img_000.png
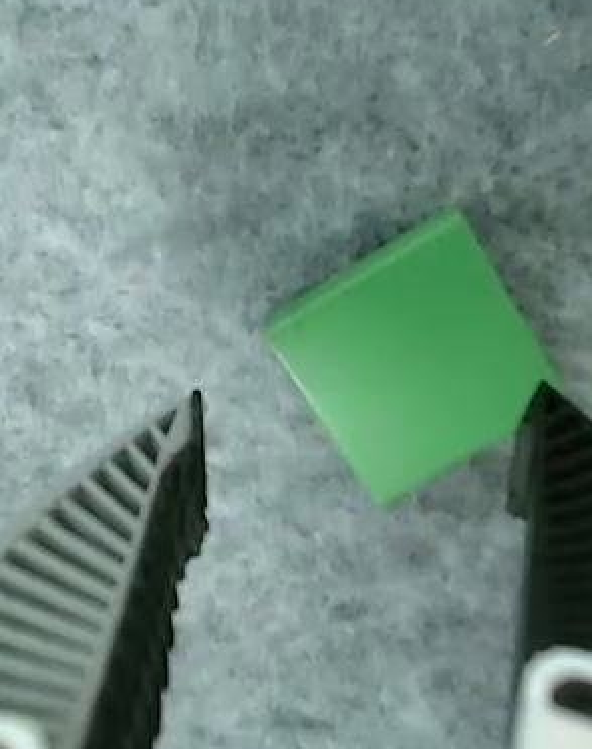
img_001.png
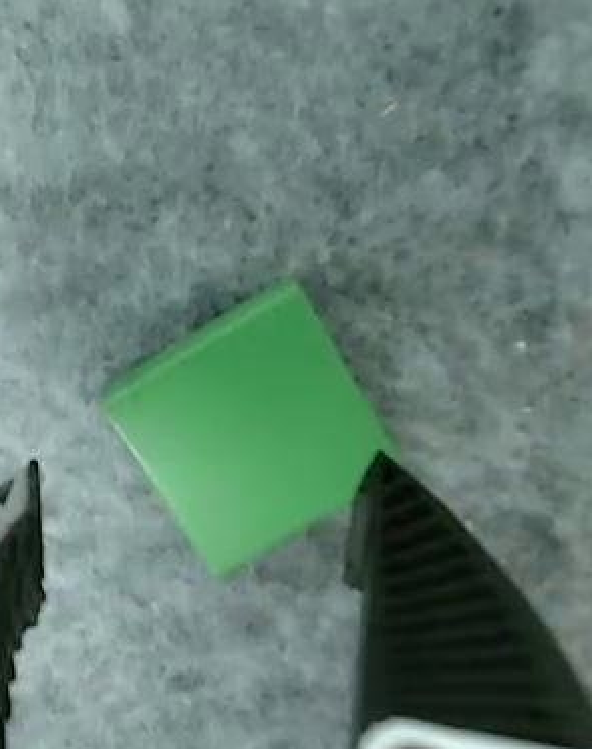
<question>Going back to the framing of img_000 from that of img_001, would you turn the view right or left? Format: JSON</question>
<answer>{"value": "left"}</answer>
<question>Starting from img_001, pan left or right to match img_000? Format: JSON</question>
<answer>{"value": "left"}</answer>
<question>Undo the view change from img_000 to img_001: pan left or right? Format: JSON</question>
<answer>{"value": "left"}</answer>
